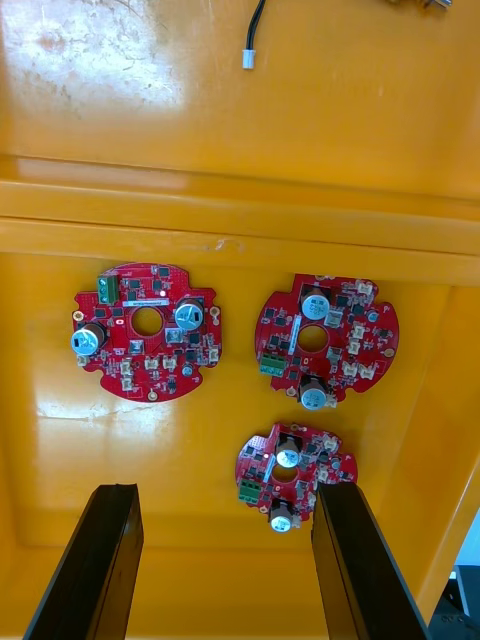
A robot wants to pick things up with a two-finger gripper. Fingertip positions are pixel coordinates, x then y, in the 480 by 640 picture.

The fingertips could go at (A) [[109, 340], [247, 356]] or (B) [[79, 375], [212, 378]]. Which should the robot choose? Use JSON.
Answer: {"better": "B", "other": "finger_hits_object"}

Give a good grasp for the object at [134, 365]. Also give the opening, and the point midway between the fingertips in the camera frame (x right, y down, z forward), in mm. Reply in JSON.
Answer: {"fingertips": [[164, 404], [196, 285]], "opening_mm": 90, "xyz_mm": [-33, 25, 255]}

